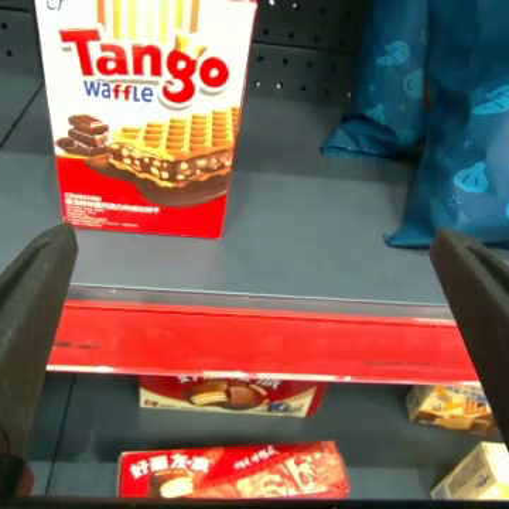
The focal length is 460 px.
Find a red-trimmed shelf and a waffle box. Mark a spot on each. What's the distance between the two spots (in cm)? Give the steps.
Red-trimmed shelf: pixel (197, 340), depth: about 27.8 cm
Waffle box: pixel (144, 120), depth: about 26.6 cm
Gap across the image: about 13.2 cm
Depth gap = 27.8 - 26.6 = 1.2 cm
Total distance = sqrt(gap across the image^2 + depth gap^2) = sqrt(13.2^2 + 1.2^2) = 13.3 cm
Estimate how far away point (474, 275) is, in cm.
10.5
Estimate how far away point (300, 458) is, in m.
0.55
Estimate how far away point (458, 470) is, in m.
0.64
